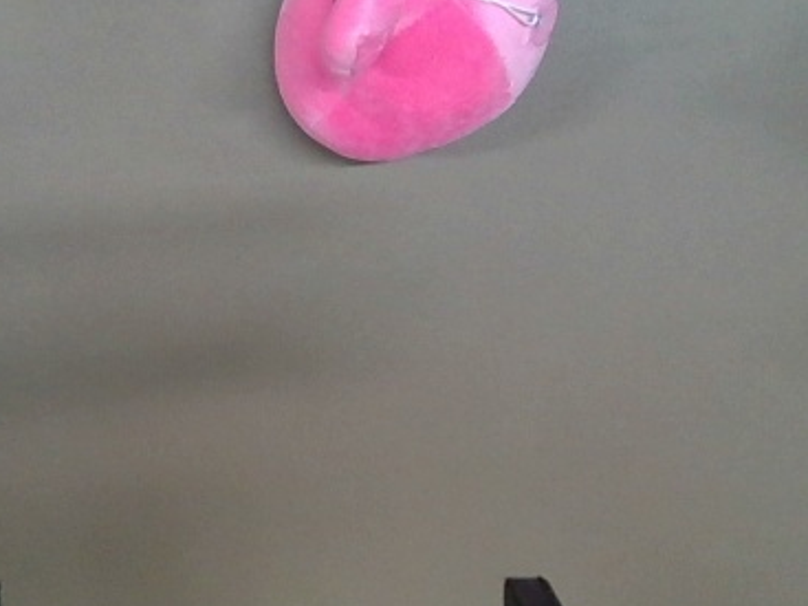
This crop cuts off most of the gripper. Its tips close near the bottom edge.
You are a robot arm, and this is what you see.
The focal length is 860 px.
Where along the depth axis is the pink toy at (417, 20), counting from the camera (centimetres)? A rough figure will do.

45

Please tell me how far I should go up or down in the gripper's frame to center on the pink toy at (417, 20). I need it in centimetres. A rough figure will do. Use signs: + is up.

16

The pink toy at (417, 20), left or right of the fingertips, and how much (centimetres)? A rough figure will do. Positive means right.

7

